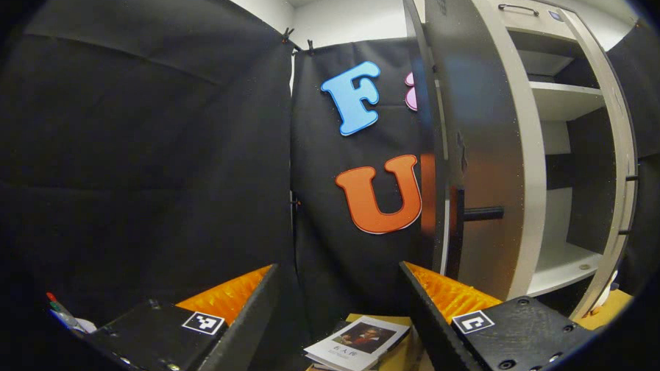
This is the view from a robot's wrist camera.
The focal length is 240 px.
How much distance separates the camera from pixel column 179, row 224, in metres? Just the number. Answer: 0.562
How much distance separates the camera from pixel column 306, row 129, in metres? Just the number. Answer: 0.998
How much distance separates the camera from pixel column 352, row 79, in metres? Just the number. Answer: 0.956
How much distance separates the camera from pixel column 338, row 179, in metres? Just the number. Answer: 0.965
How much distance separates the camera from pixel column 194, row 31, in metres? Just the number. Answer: 0.485
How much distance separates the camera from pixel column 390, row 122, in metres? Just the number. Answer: 0.919
